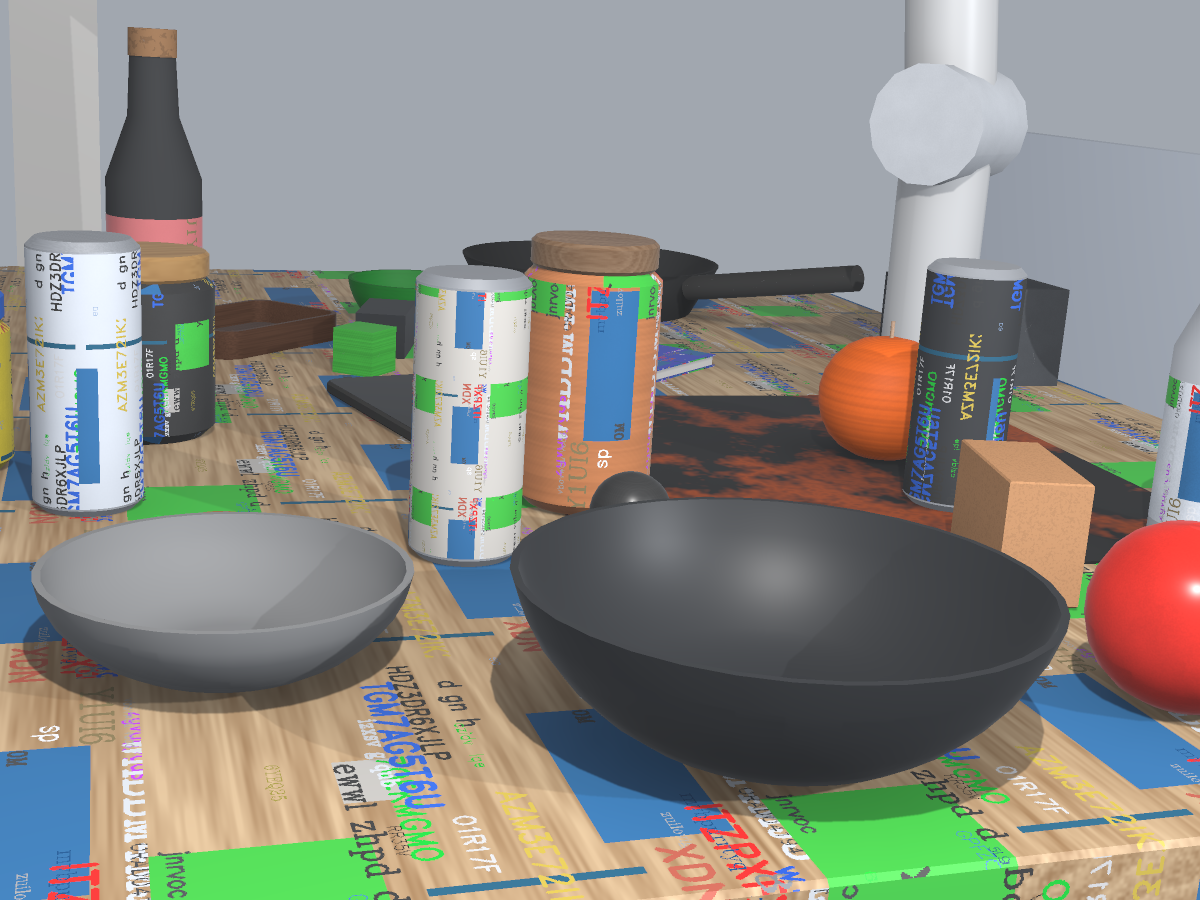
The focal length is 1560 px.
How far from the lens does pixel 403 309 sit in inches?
47.12

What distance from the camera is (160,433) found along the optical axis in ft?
2.932

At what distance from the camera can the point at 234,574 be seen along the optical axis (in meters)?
0.650

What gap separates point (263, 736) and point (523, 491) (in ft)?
0.980

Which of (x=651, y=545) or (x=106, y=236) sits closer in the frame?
(x=651, y=545)

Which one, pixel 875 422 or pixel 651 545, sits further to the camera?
pixel 875 422

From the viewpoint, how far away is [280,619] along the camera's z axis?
2.084 ft

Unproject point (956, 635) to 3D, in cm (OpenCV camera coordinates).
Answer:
(13.5, 7.0, 59.3)

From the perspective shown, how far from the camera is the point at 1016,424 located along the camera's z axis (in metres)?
1.086

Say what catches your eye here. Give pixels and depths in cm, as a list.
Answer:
- jar [589, 363]: 78.3 cm
- block [364, 349]: 110.5 cm

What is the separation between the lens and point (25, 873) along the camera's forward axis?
444mm

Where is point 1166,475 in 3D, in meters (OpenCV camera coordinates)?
(0.290, 0.013, 0.800)

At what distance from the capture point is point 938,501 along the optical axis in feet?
2.800

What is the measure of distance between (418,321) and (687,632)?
19.5 centimetres

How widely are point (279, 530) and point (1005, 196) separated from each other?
1200 mm

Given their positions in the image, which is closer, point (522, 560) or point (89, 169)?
point (522, 560)

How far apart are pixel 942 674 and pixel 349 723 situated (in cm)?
21.9

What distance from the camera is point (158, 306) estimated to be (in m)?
0.875
